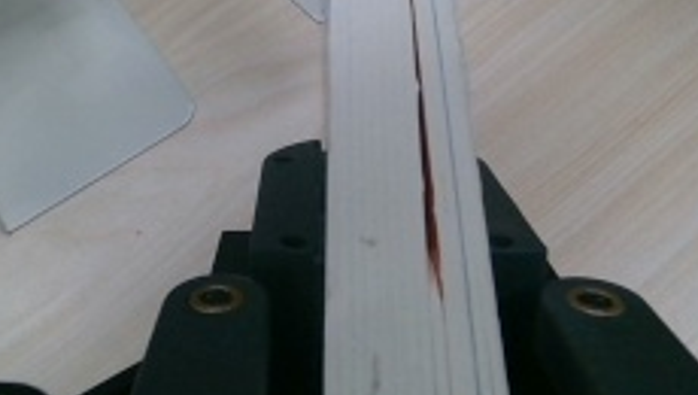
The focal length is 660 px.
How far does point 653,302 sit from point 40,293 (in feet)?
0.704

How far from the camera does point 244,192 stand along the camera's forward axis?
24.5 centimetres

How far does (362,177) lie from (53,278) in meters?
0.186

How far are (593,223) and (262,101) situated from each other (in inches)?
5.24

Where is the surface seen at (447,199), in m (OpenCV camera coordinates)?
(0.012, 0.000, 0.081)

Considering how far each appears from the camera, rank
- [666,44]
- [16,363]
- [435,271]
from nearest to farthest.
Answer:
[435,271] < [16,363] < [666,44]

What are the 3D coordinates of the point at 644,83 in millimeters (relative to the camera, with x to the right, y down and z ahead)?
(119, -46, 269)

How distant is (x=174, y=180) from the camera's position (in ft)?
0.807

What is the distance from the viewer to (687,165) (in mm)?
256

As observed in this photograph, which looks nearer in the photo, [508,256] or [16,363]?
[508,256]

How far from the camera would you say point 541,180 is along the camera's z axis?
0.252 m

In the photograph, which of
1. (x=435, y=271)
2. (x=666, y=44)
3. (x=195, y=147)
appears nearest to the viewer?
(x=435, y=271)

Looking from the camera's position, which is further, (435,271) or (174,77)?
(174,77)

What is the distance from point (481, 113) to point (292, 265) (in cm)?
19.3

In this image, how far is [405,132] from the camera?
0.086 metres

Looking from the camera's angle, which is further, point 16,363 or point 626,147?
point 626,147

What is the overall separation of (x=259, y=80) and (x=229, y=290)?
7.76 inches

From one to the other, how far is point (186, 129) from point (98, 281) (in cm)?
6.6

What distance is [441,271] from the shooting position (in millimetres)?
76

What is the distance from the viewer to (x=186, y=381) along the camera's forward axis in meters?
0.062

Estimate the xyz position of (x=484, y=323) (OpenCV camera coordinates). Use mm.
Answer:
(15, 14, 73)

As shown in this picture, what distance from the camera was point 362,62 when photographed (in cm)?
9.1

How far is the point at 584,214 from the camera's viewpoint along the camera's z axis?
24.7cm
